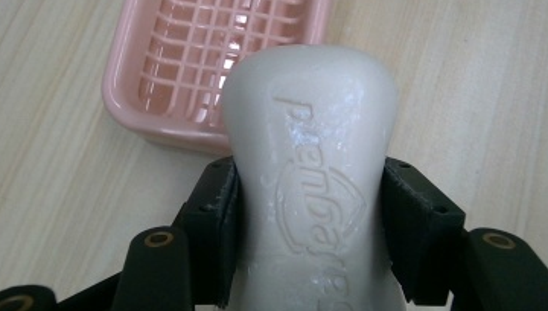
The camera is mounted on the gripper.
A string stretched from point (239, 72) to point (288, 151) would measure 2.6 cm.
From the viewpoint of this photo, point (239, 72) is 8.5 cm away.
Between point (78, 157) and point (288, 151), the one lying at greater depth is point (78, 157).
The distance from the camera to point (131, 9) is 14.2 cm.
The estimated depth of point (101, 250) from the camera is 15.5 cm.
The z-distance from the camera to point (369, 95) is 7.9 cm.
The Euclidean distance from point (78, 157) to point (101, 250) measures 4.7 cm.
